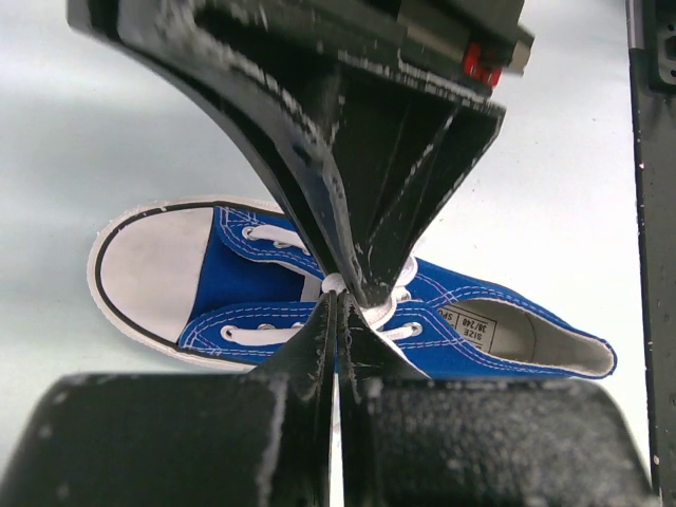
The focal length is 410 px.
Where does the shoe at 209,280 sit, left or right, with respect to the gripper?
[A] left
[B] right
[A]
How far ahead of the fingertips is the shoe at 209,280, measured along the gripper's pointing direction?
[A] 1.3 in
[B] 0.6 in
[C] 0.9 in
[A]
